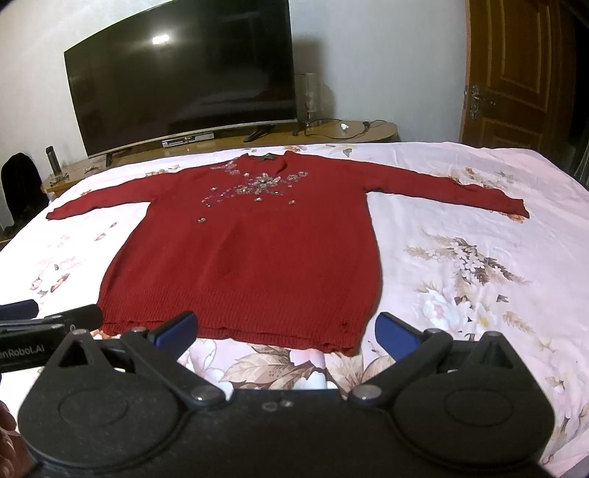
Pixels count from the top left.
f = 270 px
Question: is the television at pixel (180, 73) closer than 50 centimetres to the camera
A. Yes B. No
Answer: B. No

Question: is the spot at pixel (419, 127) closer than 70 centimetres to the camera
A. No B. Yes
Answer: A. No

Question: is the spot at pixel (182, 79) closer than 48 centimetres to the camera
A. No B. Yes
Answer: A. No

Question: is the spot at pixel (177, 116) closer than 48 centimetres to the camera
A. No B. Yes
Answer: A. No

